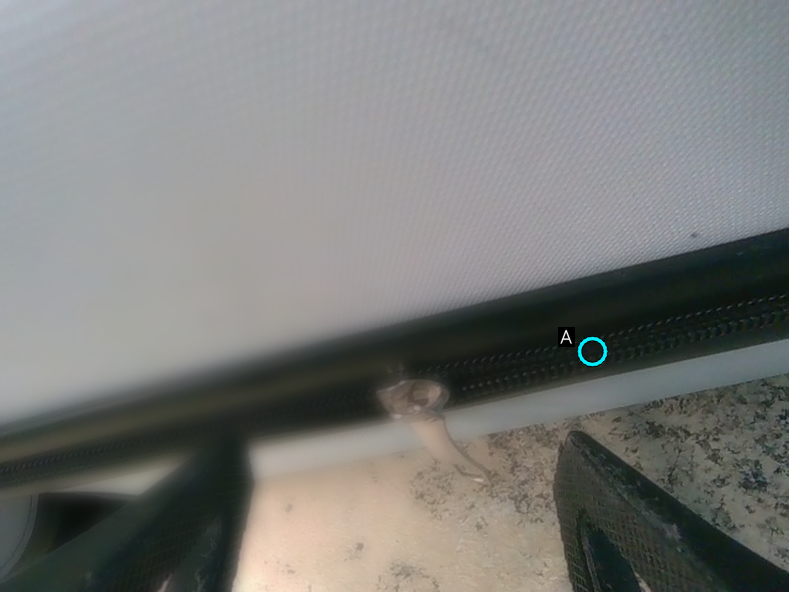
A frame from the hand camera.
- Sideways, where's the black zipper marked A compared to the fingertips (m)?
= right 0.045
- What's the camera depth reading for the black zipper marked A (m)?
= 0.115
